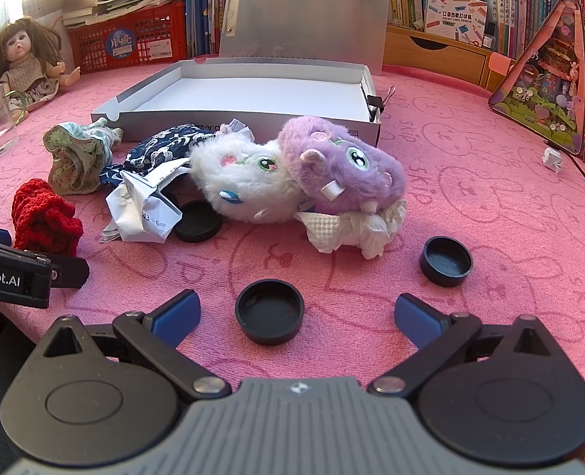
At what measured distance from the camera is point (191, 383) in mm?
58

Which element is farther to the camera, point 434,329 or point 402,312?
point 402,312

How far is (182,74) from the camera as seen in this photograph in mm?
425

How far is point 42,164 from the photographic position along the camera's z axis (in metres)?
0.259

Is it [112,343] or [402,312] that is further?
[402,312]

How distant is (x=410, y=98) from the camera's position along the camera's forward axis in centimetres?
39.2

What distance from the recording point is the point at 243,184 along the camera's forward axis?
0.169 m

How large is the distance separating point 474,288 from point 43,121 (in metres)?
0.609

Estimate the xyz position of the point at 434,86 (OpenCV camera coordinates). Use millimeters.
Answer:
(249, -263, 452)

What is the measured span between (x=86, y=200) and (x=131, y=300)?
120 millimetres

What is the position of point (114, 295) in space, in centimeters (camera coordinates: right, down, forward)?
(-10.4, 3.5, 15.6)

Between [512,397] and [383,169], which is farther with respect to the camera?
[383,169]

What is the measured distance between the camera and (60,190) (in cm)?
21.2

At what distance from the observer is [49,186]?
0.157m

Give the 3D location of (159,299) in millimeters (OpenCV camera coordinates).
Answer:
(-73, 35, 156)

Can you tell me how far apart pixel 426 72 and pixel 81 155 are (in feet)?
1.806

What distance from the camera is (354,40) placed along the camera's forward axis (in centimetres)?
45.2

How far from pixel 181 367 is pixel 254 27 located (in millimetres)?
598

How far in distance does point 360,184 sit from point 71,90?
679 mm

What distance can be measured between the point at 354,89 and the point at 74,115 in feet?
1.395

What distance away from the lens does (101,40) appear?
1.749 feet

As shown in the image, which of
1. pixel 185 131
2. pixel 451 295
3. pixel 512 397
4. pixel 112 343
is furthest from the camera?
pixel 185 131

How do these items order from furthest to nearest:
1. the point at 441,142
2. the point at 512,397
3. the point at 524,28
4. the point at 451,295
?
the point at 524,28
the point at 441,142
the point at 451,295
the point at 512,397
